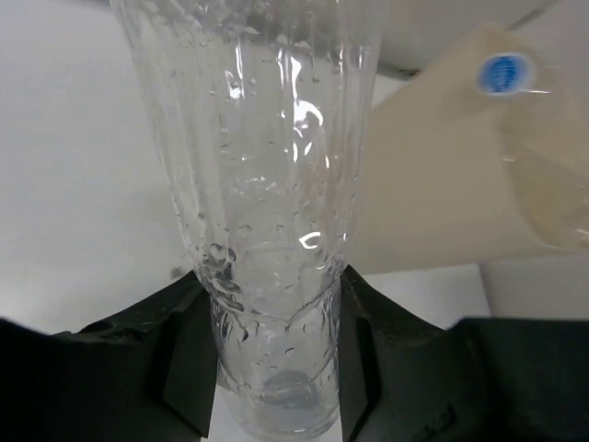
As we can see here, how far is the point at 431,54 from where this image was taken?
678 mm

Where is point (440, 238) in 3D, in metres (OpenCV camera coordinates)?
(0.130, 0.012, 0.321)

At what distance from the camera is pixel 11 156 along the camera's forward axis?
1.034ft

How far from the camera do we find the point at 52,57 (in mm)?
351

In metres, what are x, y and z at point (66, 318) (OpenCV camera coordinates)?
(-0.198, 0.082, 0.312)

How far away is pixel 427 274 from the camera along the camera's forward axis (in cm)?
59.1

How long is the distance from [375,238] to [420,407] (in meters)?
0.338

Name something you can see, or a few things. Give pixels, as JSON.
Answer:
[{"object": "clear crinkled plastic bottle", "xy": [267, 184]}]

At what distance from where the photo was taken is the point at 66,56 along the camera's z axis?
359mm

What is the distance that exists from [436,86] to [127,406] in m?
0.338

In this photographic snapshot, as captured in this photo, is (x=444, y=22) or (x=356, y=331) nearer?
(x=356, y=331)

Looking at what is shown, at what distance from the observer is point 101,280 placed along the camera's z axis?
333 mm

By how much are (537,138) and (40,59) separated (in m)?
0.529

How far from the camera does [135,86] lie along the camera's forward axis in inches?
15.38

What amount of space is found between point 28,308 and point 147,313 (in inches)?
11.38

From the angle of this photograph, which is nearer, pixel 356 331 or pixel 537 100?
pixel 356 331

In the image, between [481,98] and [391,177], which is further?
[391,177]

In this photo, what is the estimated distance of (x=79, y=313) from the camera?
31.8cm
